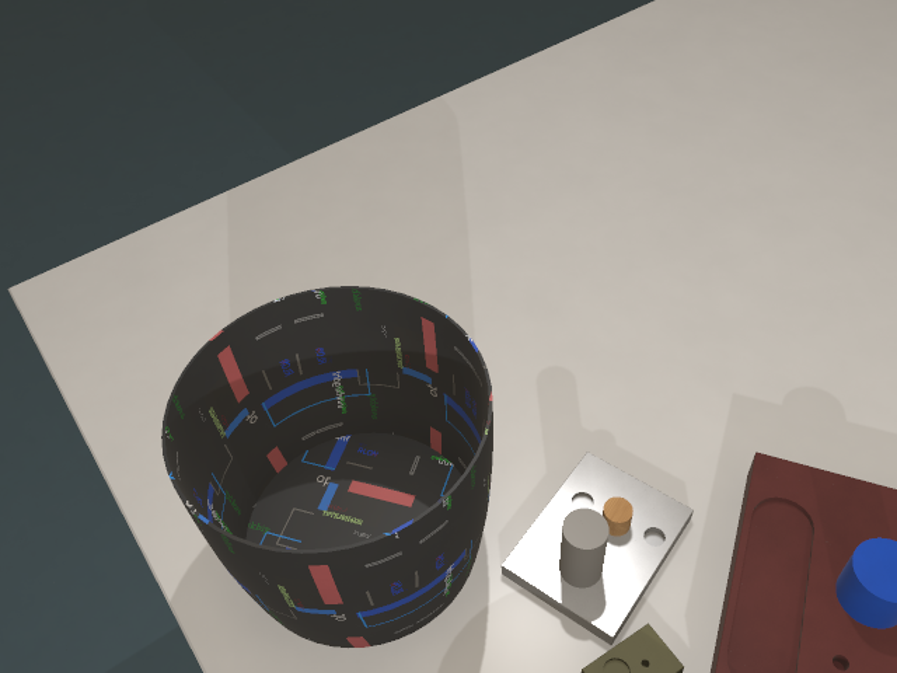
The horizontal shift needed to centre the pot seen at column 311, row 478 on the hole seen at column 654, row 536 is 23.1 cm.
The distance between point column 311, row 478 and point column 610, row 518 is 25.0 cm.
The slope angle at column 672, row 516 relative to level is 0°.
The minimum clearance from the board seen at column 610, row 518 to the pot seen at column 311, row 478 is 2.0 cm.
